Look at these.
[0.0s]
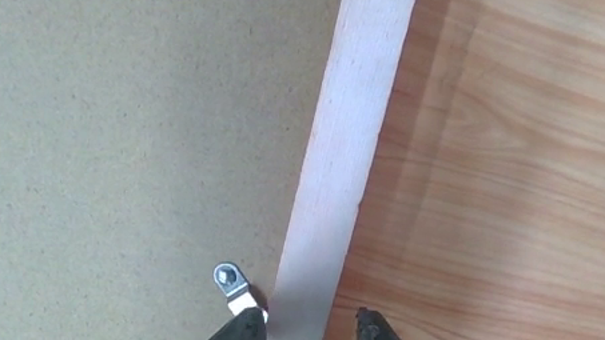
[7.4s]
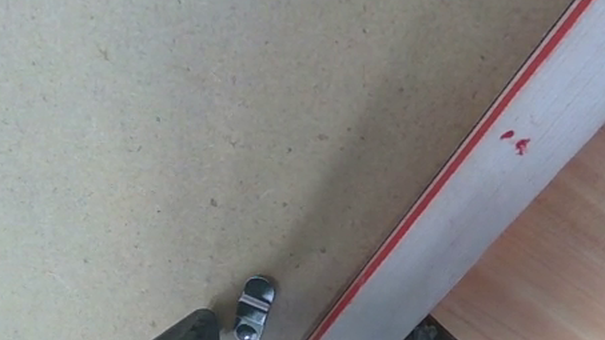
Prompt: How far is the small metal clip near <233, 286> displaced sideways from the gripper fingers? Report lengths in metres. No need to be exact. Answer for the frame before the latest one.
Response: left 0.02 m

